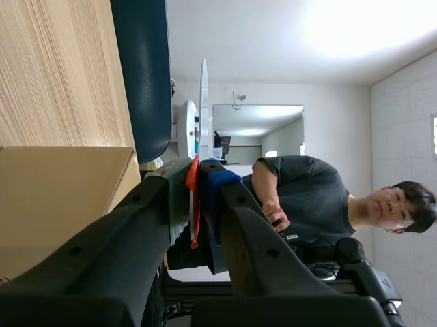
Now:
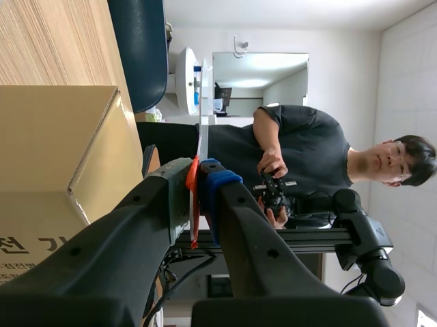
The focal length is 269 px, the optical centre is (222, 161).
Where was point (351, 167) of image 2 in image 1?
[352, 214]
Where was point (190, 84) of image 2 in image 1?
[190, 133]
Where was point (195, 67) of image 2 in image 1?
[196, 118]
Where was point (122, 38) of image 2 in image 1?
[132, 97]
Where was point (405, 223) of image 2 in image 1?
[413, 273]
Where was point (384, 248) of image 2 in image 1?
[392, 302]
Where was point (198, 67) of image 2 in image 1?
[198, 118]
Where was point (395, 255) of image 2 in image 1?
[406, 310]
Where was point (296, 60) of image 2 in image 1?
[292, 111]
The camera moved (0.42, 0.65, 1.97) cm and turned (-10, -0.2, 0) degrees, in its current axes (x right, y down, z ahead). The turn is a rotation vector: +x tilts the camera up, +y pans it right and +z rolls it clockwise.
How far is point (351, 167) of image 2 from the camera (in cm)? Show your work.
Same point in image 1: (352, 214)
Lens distortion: small
Without the rotation = (352, 214) rotated by (10, 0.2, 0) degrees = (351, 166)
Parallax in y = 166 - 167 = -1 px, too small to triangulate
Depth ≈ 111.6 cm
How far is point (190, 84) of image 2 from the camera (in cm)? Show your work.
Same point in image 1: (190, 133)
Lens distortion: small
Without the rotation = (190, 133) rotated by (10, 0.2, 0) degrees = (190, 84)
Parallax in x = 190 - 190 = 0 px, too small to triangulate
Depth ≈ 240.3 cm
